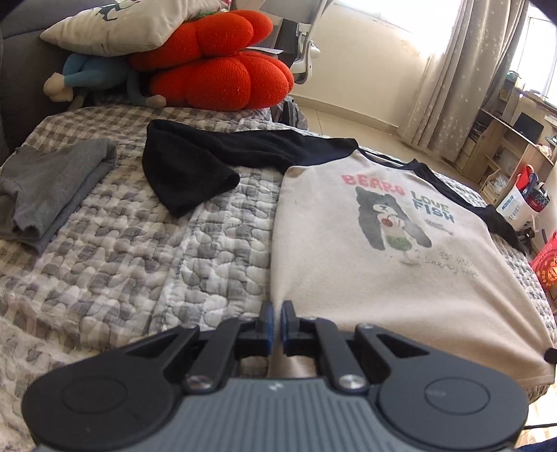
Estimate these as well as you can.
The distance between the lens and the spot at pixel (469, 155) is 183.1 centimetres.
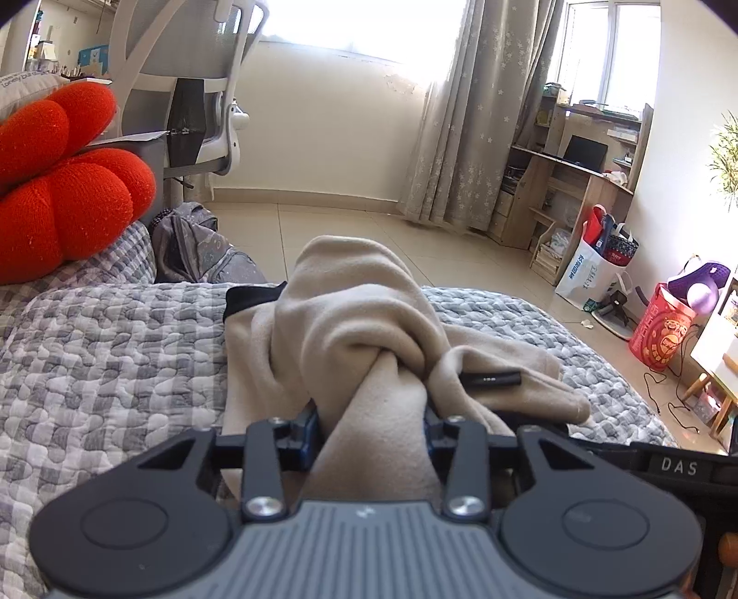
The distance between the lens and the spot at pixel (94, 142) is 49.4 centimetres.
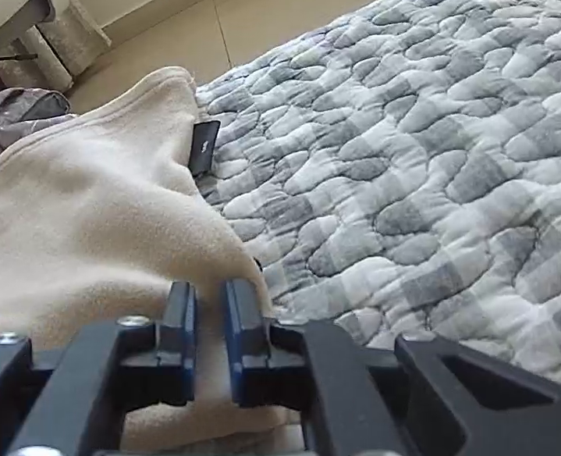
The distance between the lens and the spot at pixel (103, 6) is 202.6 centimetres.
